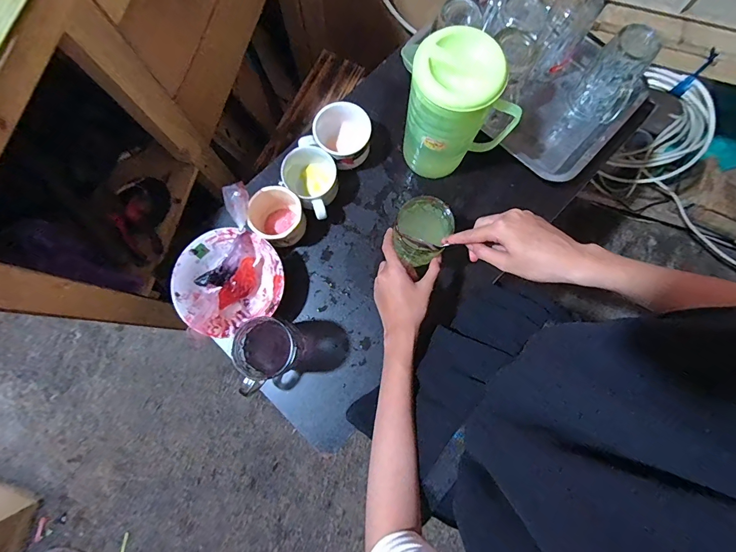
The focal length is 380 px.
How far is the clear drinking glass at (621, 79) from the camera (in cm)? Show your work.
Edge pixels: (648, 26), (585, 118)
Real size ≈ 17.3 cm
Size in pixels = √((648 − 585)² + (118 − 26)²) = 112 px
Distance from the camera = focal length × real size / size in pixels = 380 × 17.3 / 112 = 58.7 cm
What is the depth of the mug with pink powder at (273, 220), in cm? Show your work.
Edge pixels: (277, 185), (277, 247)
Real size ≈ 9.3 cm
Size in pixels = 247 − 185 = 62 px
Distance from the camera = focal length × real size / size in pixels = 380 × 9.3 / 62 = 57.0 cm
